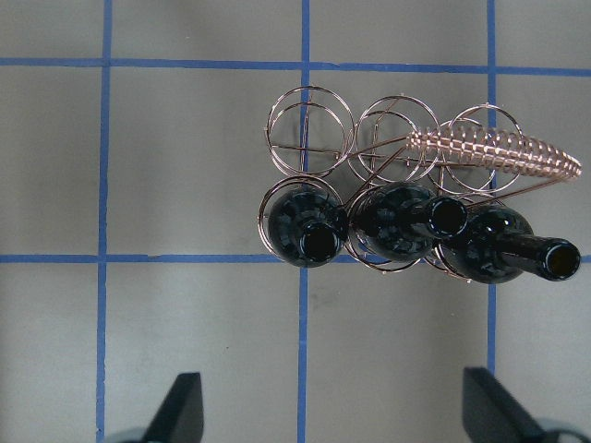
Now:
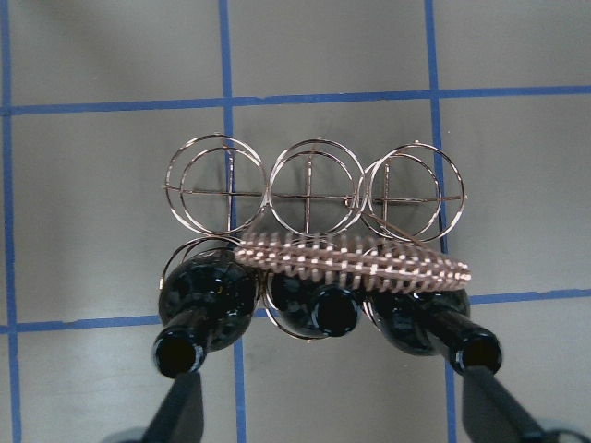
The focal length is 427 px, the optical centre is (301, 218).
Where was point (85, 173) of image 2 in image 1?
[174, 123]
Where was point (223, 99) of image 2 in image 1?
[302, 63]
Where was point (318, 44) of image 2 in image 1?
[389, 18]
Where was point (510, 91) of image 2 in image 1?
[560, 71]
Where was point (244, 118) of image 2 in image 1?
[319, 82]
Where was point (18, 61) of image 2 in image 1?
[119, 18]
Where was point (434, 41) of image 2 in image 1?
[494, 22]
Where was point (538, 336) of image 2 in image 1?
[573, 294]
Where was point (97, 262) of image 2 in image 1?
[181, 204]
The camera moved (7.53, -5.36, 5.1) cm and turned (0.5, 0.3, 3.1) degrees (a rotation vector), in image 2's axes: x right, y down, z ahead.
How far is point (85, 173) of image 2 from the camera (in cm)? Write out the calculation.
Same point in image 1: (174, 123)
Lens distortion: small
With the camera's turn undone = (174, 123) rotated by (-0.5, -0.3, -3.1) degrees = (167, 134)
Parallax in x = 167 − 85 = 82 px
Pixels from centre = 167 − 301 = -134 px
Depth = (focal length × move right − pixels from centre × move ahead) ÷ parallax = (427 × 7.53 − (-134) × 5.1) ÷ 82 = (3215.31 − (-683.4)) ÷ 82 = 3898.71 ÷ 82 = 47.5 cm
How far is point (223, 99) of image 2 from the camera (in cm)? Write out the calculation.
Same point in image 1: (302, 63)
Lens distortion: small
With the camera's turn undone = (302, 63) rotated by (-0.5, -0.3, -3.1) degrees = (292, 67)
Parallax in x = 292 − 223 = 69 px
Pixels from centre = 292 − 301 = -9 px
Depth = (focal length × move right − pixels from centre × move ahead) ÷ parallax = (427 × 7.53 − (-9) × 5.1) ÷ 69 = (3215.31 − (-45.9)) ÷ 69 = 3261.21 ÷ 69 = 47.3 cm
